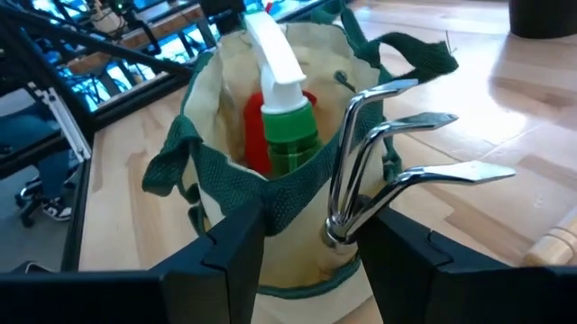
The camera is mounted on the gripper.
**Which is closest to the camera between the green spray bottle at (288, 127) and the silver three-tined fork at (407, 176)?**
The silver three-tined fork

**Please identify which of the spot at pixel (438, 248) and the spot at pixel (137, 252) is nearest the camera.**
The spot at pixel (438, 248)

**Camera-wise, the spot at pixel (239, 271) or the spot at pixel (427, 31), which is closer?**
The spot at pixel (239, 271)

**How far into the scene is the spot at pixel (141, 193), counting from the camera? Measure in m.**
Approx. 0.378 m

